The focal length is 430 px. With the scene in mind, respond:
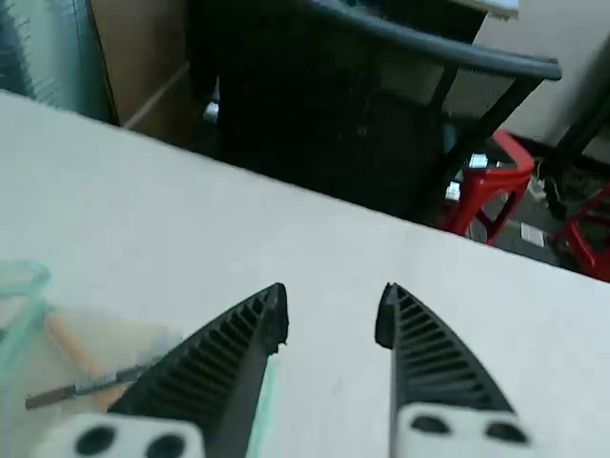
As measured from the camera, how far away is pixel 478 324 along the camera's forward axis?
1.532ft

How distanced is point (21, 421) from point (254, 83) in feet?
1.91

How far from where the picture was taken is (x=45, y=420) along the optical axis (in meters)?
0.32

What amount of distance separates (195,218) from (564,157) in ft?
7.07

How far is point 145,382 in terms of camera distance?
8.8 centimetres

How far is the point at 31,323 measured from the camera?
0.35 meters

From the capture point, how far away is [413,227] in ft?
1.77

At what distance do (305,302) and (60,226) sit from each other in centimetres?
24.8

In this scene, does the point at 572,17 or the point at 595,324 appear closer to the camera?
the point at 595,324

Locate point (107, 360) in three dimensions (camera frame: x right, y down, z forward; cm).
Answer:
(-16.7, 10.6, 34.9)

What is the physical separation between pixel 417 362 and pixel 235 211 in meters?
0.41

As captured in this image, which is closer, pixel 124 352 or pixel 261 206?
pixel 124 352

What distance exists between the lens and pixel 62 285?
0.38 metres

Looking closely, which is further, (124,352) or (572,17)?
(572,17)

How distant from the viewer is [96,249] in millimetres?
410

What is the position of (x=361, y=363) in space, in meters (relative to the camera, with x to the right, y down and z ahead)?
(0.045, 0.125, 0.402)

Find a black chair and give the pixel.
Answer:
[381, 114]

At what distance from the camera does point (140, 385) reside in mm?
87
